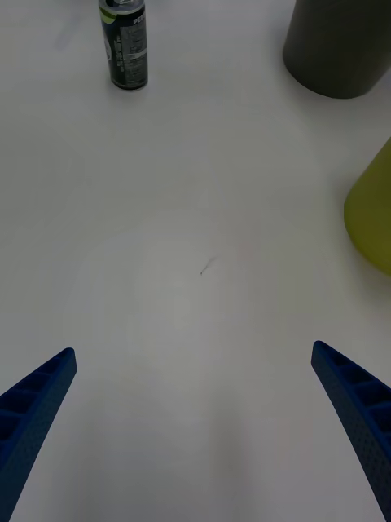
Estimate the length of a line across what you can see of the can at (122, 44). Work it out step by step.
Actual size ≈ 4.9 cm
Endpoints: (105, 45), (147, 43)
Size in pixels = √((147 - 105)² + (45 - 43)²) = 42 px
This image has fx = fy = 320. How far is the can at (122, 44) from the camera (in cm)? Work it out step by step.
Depth = focal length × actual size / size in pixels = 320 × 4.9 / 42 = 37.3 cm
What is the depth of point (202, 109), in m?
0.432
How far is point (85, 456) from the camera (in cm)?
26.8
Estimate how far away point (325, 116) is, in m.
0.464
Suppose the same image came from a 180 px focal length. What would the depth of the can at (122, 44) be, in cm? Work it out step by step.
Depth = focal length × actual size / size in pixels = 180 × 4.9 / 42 = 21.0 cm
